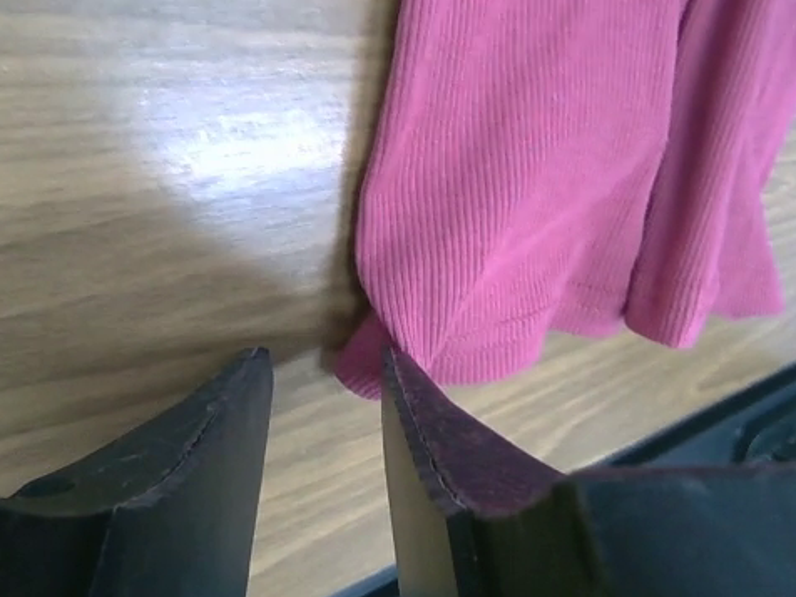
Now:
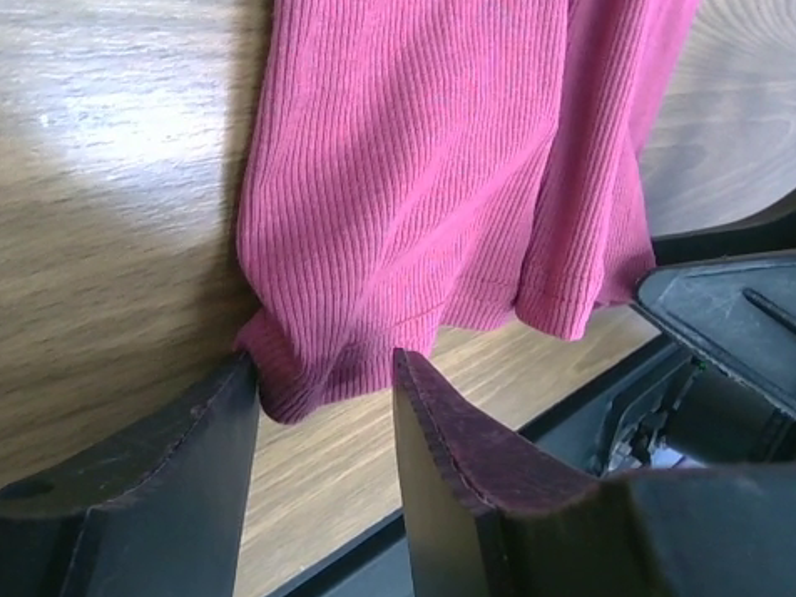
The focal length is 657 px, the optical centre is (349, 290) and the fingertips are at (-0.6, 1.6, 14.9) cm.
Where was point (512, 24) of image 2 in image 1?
[624, 42]
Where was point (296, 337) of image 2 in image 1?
[400, 335]
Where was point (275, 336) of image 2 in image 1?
[381, 334]
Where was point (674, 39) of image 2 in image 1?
out of view
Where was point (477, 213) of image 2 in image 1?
[583, 221]
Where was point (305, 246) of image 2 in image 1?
[411, 250]
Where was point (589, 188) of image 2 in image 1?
[701, 198]
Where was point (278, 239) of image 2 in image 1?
[387, 242]
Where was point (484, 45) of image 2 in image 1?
[595, 64]
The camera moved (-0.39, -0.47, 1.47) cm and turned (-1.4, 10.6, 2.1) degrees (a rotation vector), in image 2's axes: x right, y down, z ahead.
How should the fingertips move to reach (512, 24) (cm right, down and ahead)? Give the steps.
In image 1: (624, 42)
Lens distortion: small
With the camera's turn undone = (624, 42) rotated by (1.4, -10.6, -2.1) degrees = (483, 31)
Disparity in x = 483 - 512 = -29 px
Pixels from centre = 483 - 349 = 134 px
Depth = (focal length * move right - pixels from centre * move ahead) / disparity = (657 * (-0.39) - 134 * 1.47) / (-29) = (-256.23 - 196.98) / (-29) = -453.21 / (-29) = 15.6 cm
Right of the camera = (x - centre x) * depth / focal length = (512 - 349) * 15.6 / 657 = 3.9 cm
Down from the camera = (y - centre y) * depth / focal length = (24 - 290) * 15.6 / 657 = -6.3 cm
Offset = (right, down, depth) - fingertips = (3.9, -6.3, 15.6) - (-0.6, 1.6, 14.9) = (4.5, -7.9, 0.7) cm
Would the fingertips close on that exact spot? no
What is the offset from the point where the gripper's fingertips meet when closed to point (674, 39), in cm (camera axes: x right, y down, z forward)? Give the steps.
In image 1: out of view, so can't triangulate
Depth ≈ 22.0 cm
Right of the camera ≈ 11.0 cm
Down from the camera ≈ -8.5 cm
Offset = (right, down, depth) - fingertips = (11.0, -8.5, 22.0) - (-0.6, 1.6, 14.9) = (11.6, -10.1, 7.1) cm
Would the fingertips close on that exact spot? no
